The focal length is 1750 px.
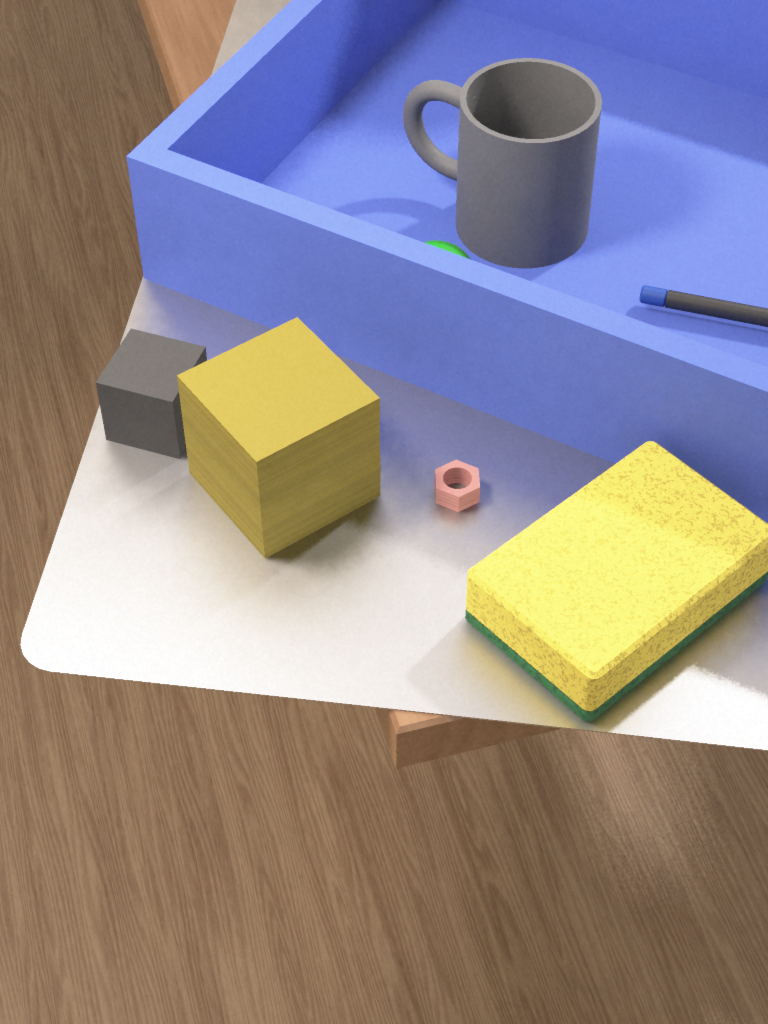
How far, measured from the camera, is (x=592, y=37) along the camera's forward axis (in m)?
0.991

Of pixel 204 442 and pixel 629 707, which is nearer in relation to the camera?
pixel 629 707

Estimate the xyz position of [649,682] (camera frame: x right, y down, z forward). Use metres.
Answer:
(0.108, 0.069, 0.708)

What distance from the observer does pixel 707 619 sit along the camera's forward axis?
0.718 meters

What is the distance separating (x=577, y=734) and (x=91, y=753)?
1.401 ft

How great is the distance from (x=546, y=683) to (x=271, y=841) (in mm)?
813

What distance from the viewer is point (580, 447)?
31.15 inches

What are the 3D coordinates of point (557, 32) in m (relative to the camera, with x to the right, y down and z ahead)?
(0.099, -0.275, 1.001)

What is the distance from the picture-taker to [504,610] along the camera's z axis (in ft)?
2.287

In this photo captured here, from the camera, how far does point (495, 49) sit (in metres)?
0.992

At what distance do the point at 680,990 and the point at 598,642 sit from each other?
31.02 inches

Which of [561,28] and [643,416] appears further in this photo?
[561,28]

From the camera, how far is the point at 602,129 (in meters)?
0.943

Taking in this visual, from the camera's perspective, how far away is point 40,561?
1.673m

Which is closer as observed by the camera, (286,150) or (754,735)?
(754,735)

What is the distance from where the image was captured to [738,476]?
0.752m

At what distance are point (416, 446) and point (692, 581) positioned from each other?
0.154 metres
